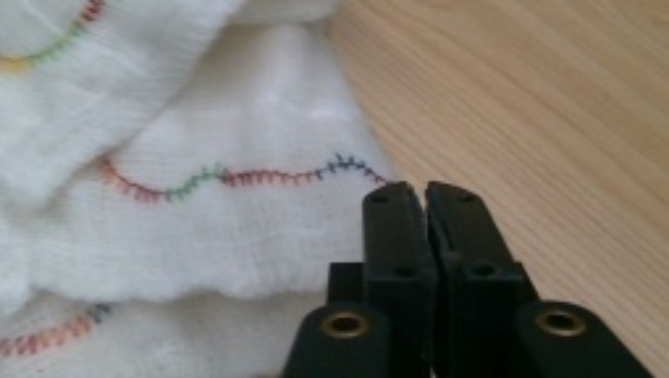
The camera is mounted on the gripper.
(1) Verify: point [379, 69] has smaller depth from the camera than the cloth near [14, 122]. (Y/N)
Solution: N
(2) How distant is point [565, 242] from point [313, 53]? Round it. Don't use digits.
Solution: nine centimetres
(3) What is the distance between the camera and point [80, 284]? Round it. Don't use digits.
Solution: thirteen centimetres
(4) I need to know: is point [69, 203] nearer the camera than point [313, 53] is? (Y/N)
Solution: Y
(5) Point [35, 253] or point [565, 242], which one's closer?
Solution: point [35, 253]
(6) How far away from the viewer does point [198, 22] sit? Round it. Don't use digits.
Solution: fourteen centimetres
